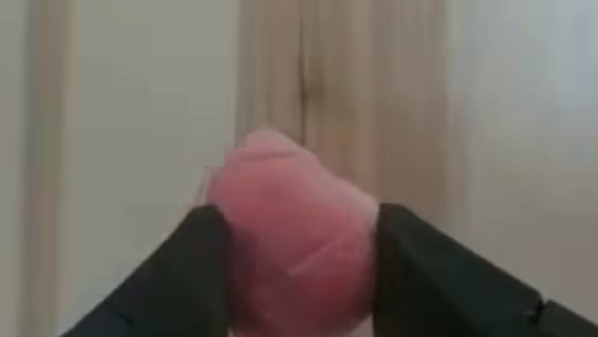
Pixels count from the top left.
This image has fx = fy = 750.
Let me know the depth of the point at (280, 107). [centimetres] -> 14.1 cm
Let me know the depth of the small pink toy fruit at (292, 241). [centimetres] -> 9.6 cm
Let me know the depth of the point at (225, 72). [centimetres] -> 14.1 cm
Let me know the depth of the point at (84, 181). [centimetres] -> 14.6 cm
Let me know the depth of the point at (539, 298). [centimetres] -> 7.9 cm
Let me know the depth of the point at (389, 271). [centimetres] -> 9.4 cm
